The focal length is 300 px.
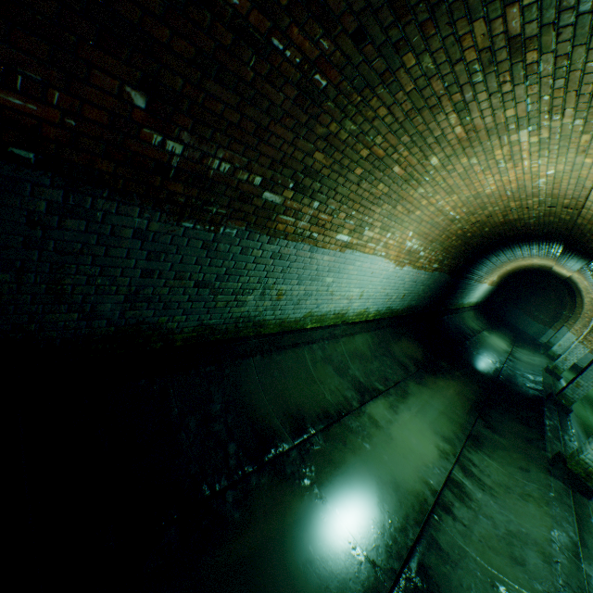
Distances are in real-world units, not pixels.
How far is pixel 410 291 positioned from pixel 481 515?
5209mm

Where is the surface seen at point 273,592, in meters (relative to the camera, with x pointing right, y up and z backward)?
(-0.20, -2.55, -2.56)

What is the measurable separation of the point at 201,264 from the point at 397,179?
2.80m

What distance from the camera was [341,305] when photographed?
580 cm

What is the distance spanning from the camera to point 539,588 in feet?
11.1

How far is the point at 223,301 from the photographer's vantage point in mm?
3531

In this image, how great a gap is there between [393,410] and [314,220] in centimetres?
421

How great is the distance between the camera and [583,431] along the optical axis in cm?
986

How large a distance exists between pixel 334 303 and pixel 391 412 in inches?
94.6

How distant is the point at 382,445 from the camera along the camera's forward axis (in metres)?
4.82

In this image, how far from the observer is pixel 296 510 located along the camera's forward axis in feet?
10.7

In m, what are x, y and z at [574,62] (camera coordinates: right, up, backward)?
(2.17, 1.83, -2.32)

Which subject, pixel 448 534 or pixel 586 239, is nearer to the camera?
pixel 448 534

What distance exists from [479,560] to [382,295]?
15.3 feet

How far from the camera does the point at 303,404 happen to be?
14.8ft

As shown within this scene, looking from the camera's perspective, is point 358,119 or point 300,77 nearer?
point 300,77

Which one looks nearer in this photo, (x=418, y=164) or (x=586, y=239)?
(x=418, y=164)

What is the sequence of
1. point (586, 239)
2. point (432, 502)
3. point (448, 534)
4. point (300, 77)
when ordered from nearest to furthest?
point (300, 77)
point (448, 534)
point (432, 502)
point (586, 239)

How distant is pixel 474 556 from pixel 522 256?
13.9 meters

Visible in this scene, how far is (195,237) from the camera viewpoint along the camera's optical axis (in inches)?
107

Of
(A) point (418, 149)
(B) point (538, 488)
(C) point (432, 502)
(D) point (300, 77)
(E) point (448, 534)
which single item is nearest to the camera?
(D) point (300, 77)

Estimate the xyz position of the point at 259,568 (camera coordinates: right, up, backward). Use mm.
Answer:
(-328, -2436, -2656)

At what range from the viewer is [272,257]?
360 cm
